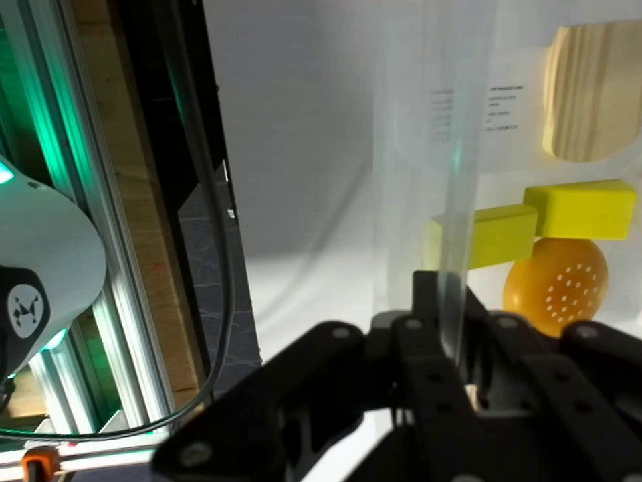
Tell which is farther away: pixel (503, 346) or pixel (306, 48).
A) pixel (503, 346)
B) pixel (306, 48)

B)

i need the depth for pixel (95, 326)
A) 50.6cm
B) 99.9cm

A)

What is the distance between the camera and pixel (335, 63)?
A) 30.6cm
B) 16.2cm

A)

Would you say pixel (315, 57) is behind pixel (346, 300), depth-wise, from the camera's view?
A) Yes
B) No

B)

